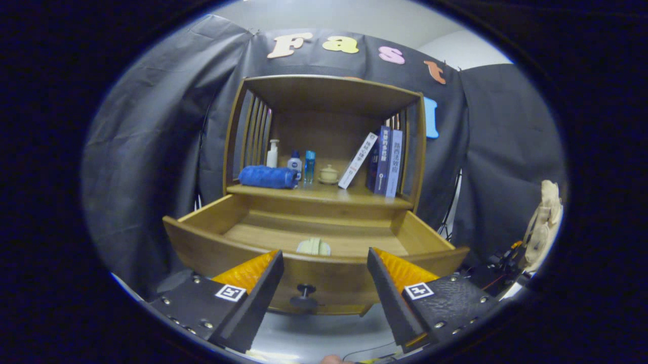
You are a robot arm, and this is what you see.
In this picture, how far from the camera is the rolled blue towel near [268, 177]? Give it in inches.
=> It's 18.2 inches away.
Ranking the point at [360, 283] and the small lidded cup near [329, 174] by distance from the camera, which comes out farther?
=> The small lidded cup near [329, 174] sits farther back.
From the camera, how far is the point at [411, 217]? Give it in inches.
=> It's 15.9 inches away.
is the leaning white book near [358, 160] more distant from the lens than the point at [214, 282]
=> yes
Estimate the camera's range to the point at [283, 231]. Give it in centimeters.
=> Roughly 44.6 centimeters.
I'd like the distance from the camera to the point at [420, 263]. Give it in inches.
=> 6.8 inches.
